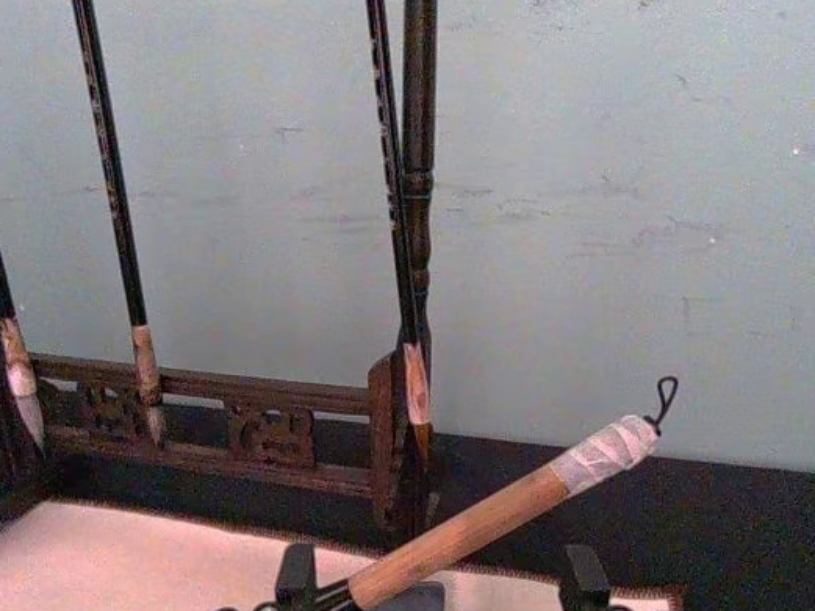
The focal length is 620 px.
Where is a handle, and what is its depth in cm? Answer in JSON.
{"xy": [628, 439], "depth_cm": 19.6}
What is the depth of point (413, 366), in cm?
26.7
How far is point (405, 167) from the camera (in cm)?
24.6
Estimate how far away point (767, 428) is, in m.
0.42
